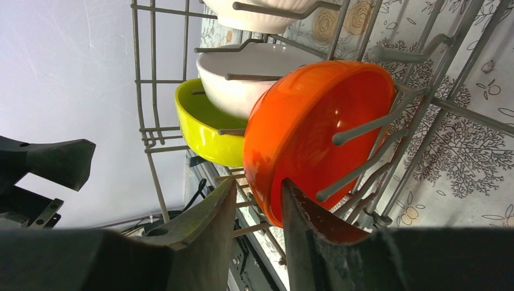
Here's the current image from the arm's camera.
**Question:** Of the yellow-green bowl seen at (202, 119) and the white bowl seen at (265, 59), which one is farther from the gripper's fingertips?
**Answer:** the white bowl

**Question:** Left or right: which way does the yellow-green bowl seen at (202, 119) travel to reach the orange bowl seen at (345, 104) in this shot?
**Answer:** right

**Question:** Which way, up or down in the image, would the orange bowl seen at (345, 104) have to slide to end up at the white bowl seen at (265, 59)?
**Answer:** up

